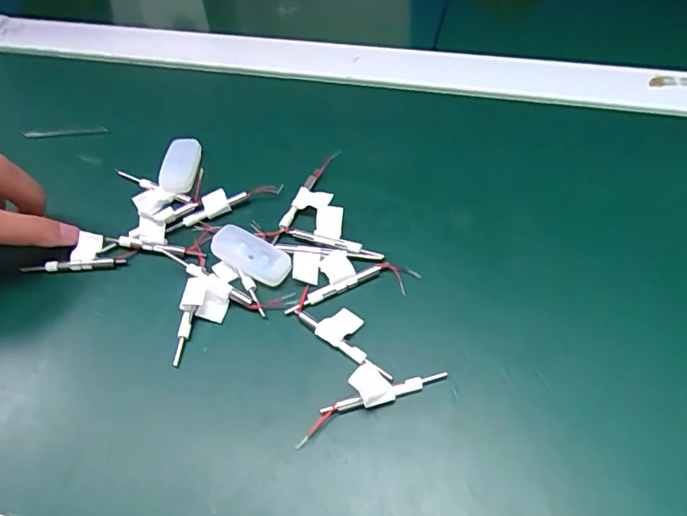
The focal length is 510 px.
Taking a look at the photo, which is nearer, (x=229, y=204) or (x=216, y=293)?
(x=216, y=293)

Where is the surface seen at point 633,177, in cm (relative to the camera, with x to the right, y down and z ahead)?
(17.9, -5.0, 31.8)

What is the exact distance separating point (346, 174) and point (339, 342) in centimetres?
10.5

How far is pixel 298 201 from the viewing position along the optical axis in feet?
0.933

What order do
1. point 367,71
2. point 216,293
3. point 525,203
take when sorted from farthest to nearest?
point 367,71 > point 525,203 > point 216,293

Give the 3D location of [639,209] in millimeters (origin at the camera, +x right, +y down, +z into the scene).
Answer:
(189, -31, 329)

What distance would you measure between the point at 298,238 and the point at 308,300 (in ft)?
0.131

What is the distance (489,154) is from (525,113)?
0.034 meters

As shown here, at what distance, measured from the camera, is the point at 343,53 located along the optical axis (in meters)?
0.388

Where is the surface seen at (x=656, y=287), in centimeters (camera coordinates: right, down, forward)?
(21.9, 2.1, 36.0)

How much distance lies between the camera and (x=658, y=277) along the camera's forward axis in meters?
0.356

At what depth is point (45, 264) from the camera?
0.283 metres

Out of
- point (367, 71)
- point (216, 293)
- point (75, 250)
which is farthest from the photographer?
point (367, 71)

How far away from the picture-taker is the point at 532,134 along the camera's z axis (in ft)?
1.018

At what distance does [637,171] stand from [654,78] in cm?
6.5

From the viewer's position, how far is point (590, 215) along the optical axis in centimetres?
33.1

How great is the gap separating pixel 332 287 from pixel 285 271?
2.6 centimetres

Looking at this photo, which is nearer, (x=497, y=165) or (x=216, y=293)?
(x=216, y=293)

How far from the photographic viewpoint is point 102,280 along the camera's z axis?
276 mm

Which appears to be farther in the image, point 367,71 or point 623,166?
point 367,71

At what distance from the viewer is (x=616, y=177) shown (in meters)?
0.318

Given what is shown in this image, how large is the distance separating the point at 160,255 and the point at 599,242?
27.6cm

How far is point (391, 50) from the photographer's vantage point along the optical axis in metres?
0.371
